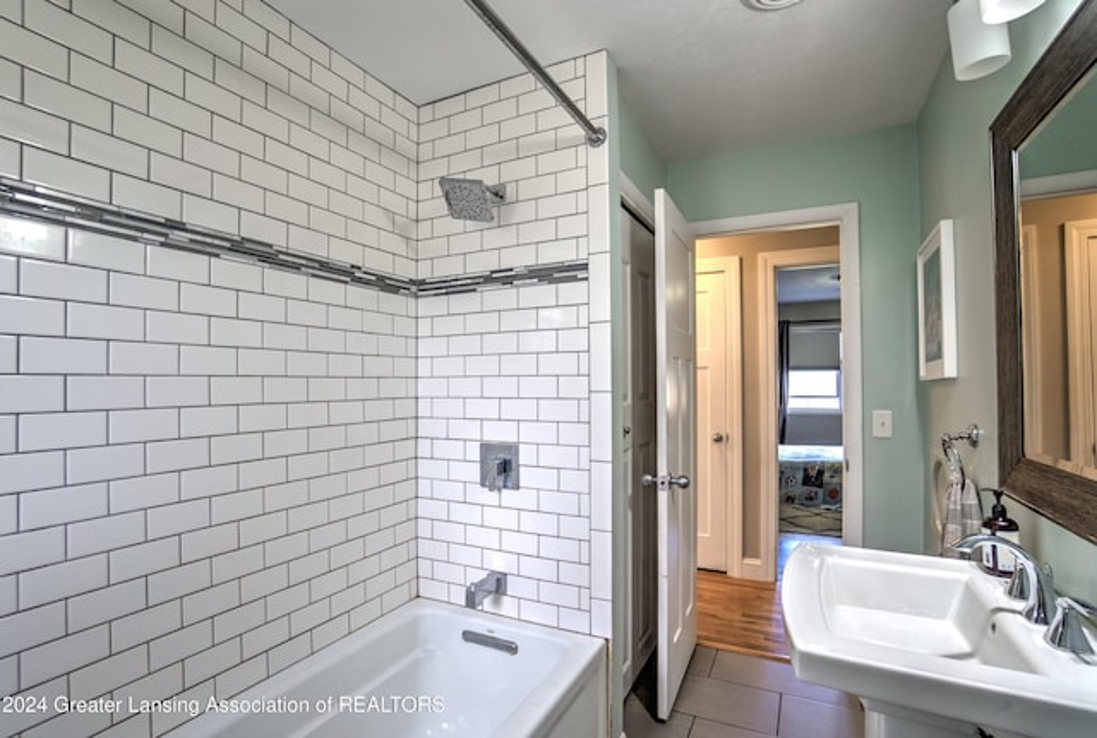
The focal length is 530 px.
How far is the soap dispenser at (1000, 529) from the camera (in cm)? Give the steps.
Opposite edges: (1001, 491), (994, 573)
True span ≈ 19.4 cm
Span in pixels = √((1001 - 994)² + (573 - 491)²) = 82 px
Distance = focal length · true span / span in pixels = 530 · 19.4 / 82 = 125.4 cm
